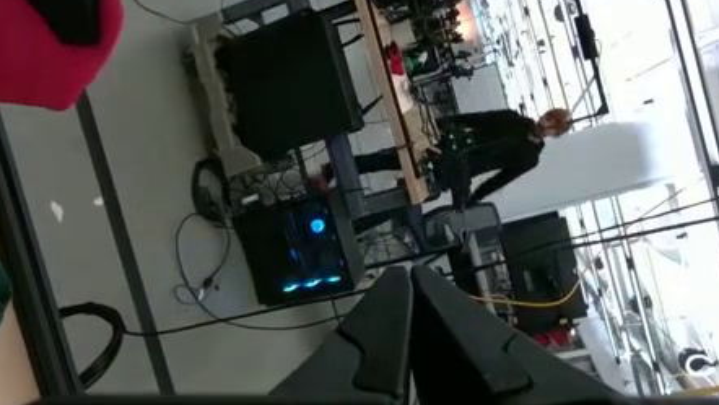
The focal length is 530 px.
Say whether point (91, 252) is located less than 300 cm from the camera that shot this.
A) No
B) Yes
B) Yes

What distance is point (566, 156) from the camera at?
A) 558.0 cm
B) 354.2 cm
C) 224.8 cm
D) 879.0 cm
B) 354.2 cm

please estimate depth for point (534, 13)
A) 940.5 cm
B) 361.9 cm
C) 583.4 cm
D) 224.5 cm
B) 361.9 cm

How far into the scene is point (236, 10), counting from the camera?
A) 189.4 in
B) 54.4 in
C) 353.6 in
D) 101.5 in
D) 101.5 in

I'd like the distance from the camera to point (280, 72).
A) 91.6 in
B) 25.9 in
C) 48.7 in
A) 91.6 in

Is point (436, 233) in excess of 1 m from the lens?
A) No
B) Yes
B) Yes

